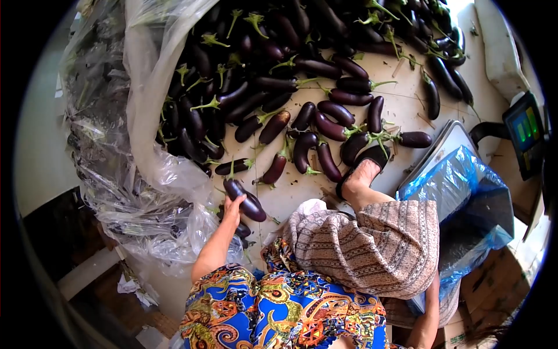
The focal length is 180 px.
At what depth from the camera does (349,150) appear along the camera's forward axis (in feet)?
1.759

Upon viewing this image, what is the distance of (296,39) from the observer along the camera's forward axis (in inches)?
15.91

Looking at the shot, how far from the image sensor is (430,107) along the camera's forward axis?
42.1 centimetres

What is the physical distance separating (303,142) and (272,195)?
26.5cm

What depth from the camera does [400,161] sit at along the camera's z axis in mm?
528

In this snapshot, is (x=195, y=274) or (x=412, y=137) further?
(x=412, y=137)

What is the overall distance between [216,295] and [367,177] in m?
0.503

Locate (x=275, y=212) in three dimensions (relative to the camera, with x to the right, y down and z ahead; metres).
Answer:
(-0.035, 0.152, 0.747)

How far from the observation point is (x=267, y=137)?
0.614 meters

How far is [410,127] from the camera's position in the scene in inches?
19.15

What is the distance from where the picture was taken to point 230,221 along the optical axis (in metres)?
0.550

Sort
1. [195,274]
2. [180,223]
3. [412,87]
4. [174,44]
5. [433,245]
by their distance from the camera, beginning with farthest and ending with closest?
[180,223] → [412,87] → [195,274] → [174,44] → [433,245]

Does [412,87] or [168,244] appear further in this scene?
[168,244]

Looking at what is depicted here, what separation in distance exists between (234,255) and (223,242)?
0.372 meters

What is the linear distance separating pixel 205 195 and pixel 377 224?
719 millimetres

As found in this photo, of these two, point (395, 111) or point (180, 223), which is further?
point (180, 223)

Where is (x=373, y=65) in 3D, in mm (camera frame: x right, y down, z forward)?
(305, -378, 466)

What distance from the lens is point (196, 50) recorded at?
1.250 feet

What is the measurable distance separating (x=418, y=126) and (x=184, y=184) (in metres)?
0.856

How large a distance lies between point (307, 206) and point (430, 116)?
0.536 m

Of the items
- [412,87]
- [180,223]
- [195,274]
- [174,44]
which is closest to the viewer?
[174,44]

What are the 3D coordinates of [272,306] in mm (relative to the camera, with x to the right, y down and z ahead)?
(-17, 187, 207)

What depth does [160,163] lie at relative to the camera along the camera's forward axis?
0.436 m
